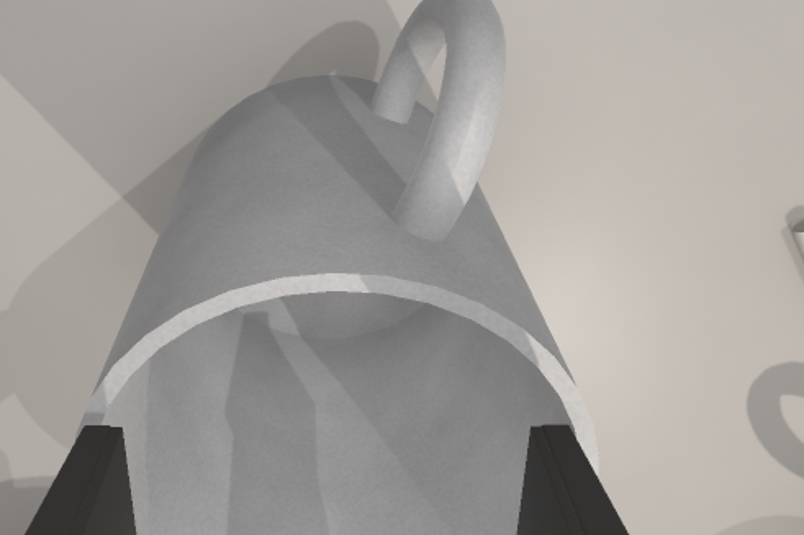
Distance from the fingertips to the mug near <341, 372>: 10 cm.
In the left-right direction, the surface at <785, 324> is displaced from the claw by 15 cm right.
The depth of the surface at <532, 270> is 22 cm.
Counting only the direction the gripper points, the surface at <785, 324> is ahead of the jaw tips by 11 cm.
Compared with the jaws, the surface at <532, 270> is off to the right.
